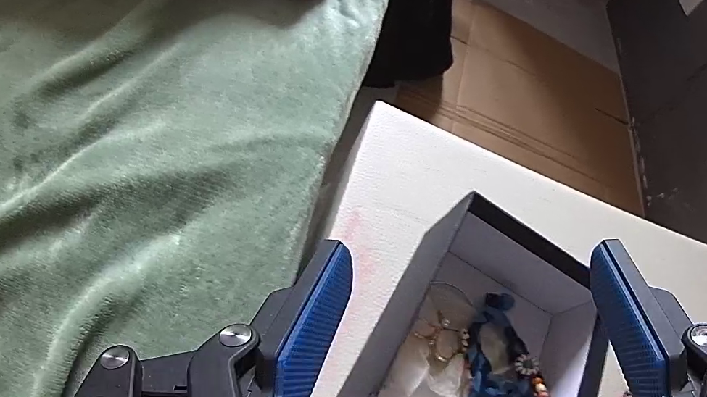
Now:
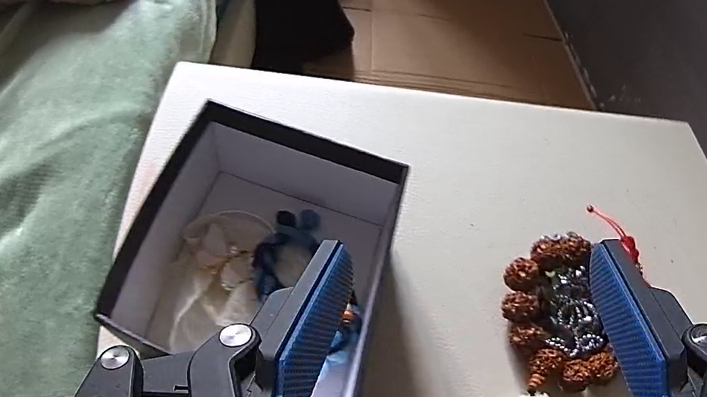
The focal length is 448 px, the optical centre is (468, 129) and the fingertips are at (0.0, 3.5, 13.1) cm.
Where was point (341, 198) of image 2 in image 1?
[528, 286]
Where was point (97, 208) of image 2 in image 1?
[281, 239]
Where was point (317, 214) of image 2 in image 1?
[513, 298]
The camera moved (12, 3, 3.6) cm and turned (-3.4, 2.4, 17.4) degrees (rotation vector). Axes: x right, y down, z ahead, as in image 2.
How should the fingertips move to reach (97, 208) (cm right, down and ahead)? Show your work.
In image 1: (281, 239)
Lens distortion: too large to triangulate
Depth: about 18.4 cm
Right of the camera: about -20.9 cm
Down from the camera: about 4.4 cm
Offset = (right, down, depth) - fingertips = (-20.9, 4.4, 18.4) - (0.0, 3.5, 13.1) = (-20.9, 0.9, 5.3) cm
Between the fingers? no
